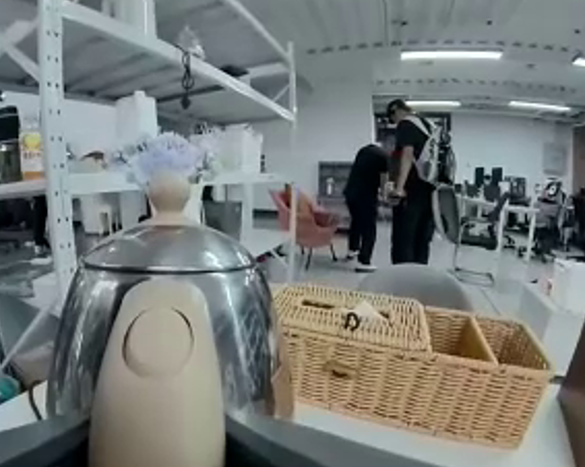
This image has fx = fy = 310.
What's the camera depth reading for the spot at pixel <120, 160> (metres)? 0.37
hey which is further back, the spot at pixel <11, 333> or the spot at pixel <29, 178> spot at pixel <11, 333>
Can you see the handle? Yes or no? yes
